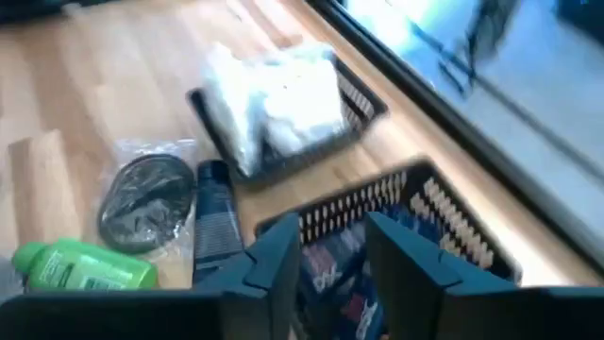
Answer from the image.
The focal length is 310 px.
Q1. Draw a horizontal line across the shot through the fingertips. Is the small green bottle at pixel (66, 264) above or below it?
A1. below

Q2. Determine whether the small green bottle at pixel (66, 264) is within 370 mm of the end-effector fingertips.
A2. yep

